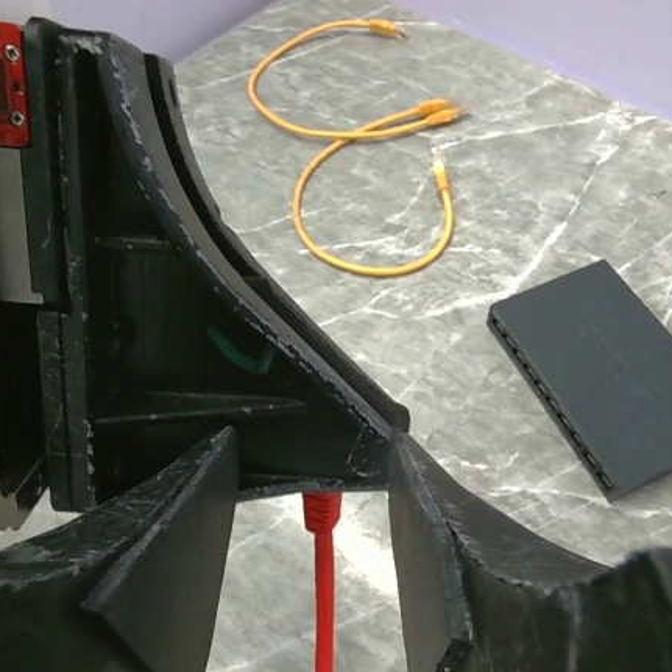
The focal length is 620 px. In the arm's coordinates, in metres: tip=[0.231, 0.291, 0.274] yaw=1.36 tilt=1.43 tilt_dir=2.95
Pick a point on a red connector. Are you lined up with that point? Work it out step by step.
Red connector: at (321, 507)
Going straight down, the gripper lands at: (313, 458)
Error right in the picture ≈ -0.001 m
Error up in the picture ≈ -0.004 m
Picture right, in the arm's axes = (cos(yaw), sin(yaw)) = (cos(1.36), sin(1.36)) = (0.209, 0.978)
Picture up, in the arm's axes = (-sin(yaw), cos(yaw)) = (-0.978, 0.209)
Move = error right × picture right + error up × picture up = -0.001 × (0.209, 0.978) + (-0.004) × (-0.978, 0.209) = (0.004, -0.002) m
New position = tip + move = (0.231, 0.291) + (0.004, -0.002) = (0.235, 0.289) m
Distance to move = √(0.004² + (-0.002)²) = 0.004 m
Lined up (within 0.02 m)? 0.004 < 0.02, so yes
